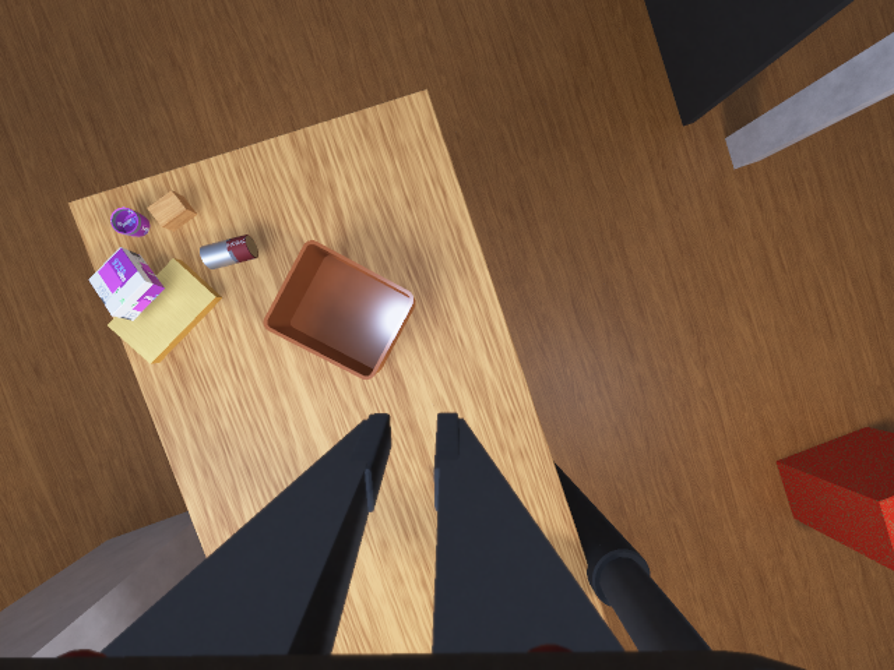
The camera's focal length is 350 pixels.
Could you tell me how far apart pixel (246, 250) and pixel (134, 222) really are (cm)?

16.9

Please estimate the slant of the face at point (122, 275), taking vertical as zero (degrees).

69

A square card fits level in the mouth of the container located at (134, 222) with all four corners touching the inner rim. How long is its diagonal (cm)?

3.2

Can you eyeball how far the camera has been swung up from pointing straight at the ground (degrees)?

3

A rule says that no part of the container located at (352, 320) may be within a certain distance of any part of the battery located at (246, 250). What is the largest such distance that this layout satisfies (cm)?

7.3

